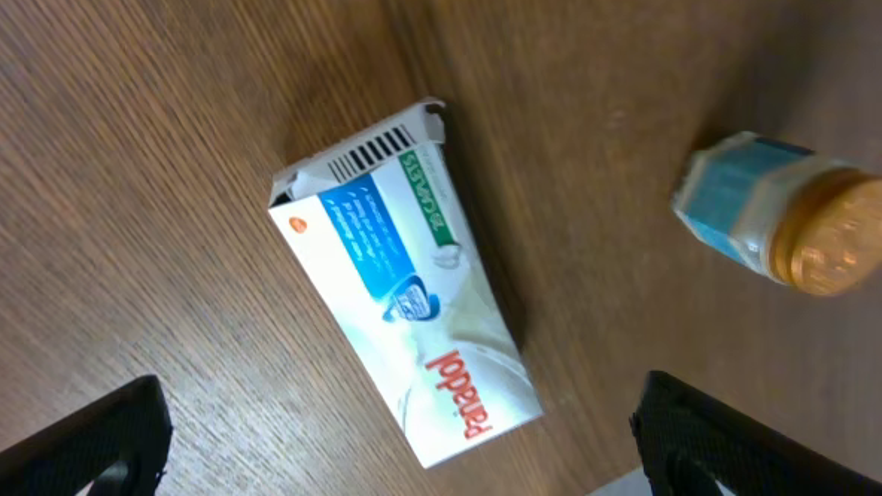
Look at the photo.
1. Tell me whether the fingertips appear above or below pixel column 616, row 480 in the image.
Above
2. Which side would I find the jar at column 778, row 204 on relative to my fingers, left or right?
Right
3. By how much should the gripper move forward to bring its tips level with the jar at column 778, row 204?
0.064 metres
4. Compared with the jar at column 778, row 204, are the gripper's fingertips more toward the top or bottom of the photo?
Bottom
